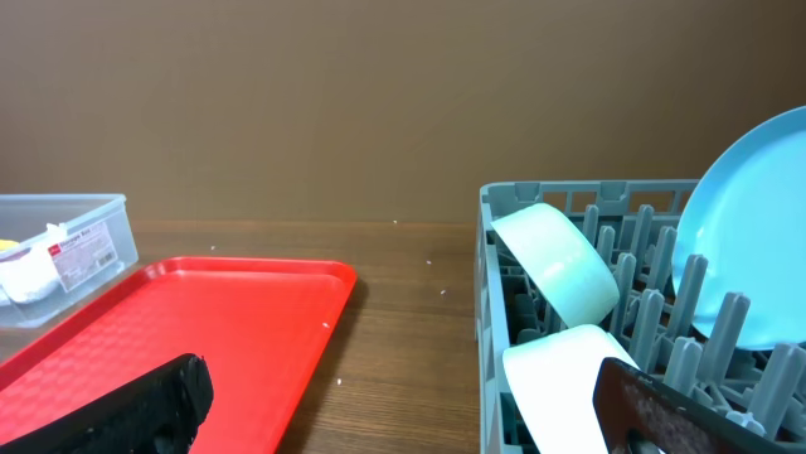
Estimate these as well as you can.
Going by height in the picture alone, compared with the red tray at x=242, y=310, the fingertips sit lower.
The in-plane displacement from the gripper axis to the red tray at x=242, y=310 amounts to 18 centimeters to the left and 20 centimeters down.
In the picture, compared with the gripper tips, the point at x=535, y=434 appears lower.
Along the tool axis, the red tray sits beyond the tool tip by 30 centimeters.
